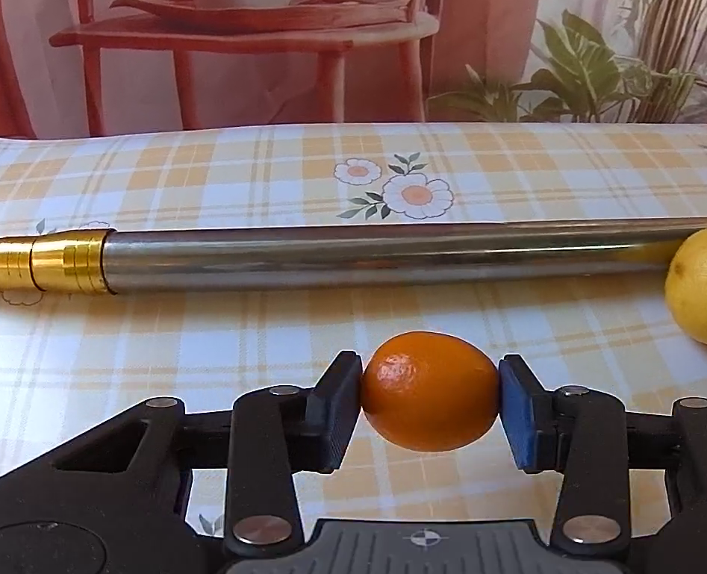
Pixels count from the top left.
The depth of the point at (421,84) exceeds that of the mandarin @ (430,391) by 49.8 cm.
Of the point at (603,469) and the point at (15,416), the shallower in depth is the point at (603,469).
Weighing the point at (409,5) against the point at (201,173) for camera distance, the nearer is the point at (201,173).
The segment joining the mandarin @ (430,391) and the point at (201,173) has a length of 23.2 cm.
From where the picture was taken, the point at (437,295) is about 25.0 cm away.
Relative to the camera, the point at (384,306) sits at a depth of 24.6 cm.
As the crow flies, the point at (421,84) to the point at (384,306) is 45.9 cm.
